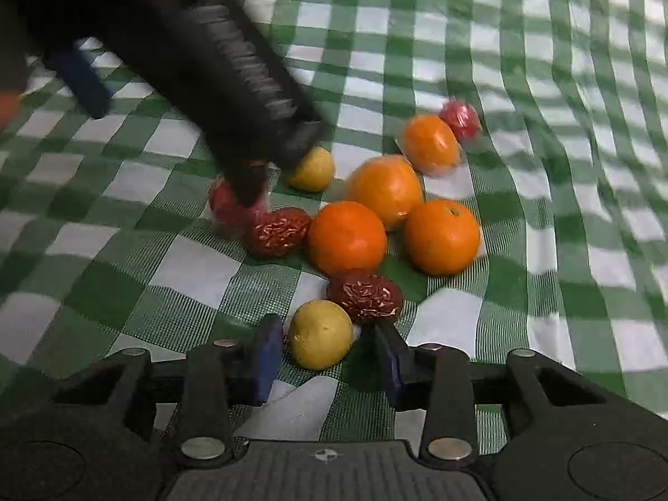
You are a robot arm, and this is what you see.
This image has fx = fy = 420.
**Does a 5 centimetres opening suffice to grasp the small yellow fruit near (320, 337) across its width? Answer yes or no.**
yes

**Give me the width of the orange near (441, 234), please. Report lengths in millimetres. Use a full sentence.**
In reality, the orange near (441, 234) is 38 millimetres wide.

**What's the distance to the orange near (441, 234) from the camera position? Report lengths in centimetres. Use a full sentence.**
The range from the camera to the orange near (441, 234) is 19.0 centimetres.

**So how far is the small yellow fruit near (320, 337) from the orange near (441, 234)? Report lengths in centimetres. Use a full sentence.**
Measured in 3D, the distance from the small yellow fruit near (320, 337) to the orange near (441, 234) is 8.0 centimetres.

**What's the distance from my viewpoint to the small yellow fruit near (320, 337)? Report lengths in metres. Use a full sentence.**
The distance from the camera to the small yellow fruit near (320, 337) is 0.145 metres.

